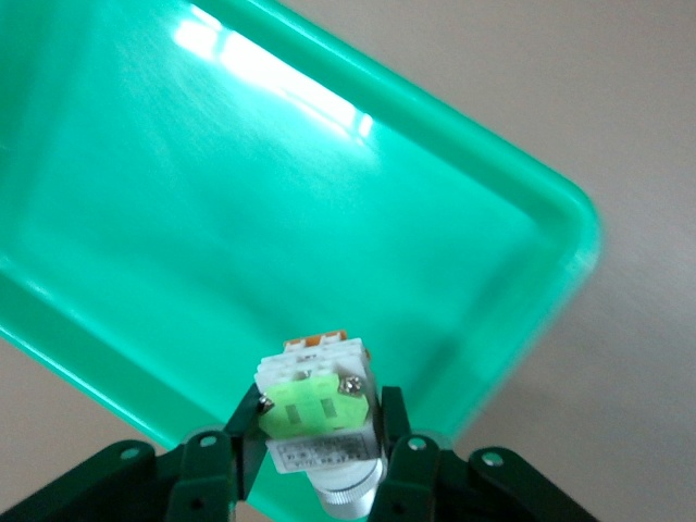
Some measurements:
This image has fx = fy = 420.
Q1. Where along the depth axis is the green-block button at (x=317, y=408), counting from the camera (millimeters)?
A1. About 139 millimeters.

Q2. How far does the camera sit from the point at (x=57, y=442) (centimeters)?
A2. About 30.7 centimeters.

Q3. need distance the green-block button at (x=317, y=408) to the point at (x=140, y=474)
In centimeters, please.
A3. About 5.4 centimeters.

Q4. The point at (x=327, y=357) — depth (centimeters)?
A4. About 14.6 centimeters.

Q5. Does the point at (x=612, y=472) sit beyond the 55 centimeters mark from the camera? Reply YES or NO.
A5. NO.

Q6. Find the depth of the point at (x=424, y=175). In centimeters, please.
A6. About 22.4 centimeters.

